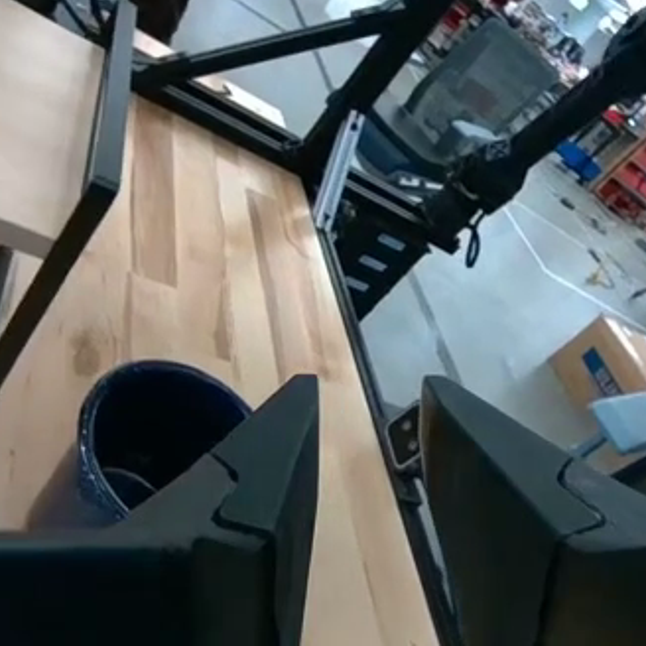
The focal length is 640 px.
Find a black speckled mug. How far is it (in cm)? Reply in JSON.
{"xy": [162, 410], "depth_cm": 33.4}
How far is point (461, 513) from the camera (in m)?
0.082
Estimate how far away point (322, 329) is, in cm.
60.4
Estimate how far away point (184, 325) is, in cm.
49.0
